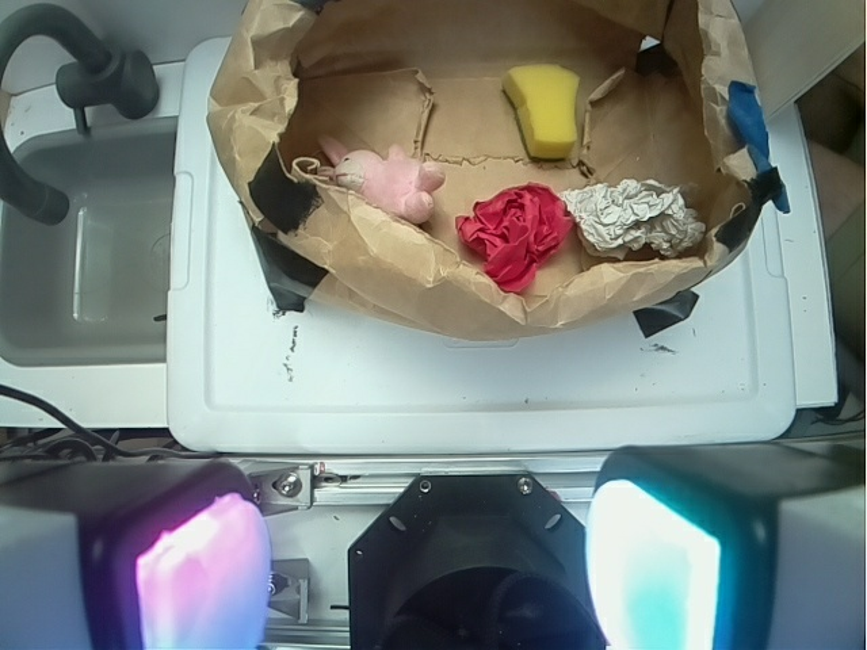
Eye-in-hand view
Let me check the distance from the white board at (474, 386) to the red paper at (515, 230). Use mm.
99 millimetres
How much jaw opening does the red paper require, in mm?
57 millimetres
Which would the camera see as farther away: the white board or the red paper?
the white board
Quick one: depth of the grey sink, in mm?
319 millimetres
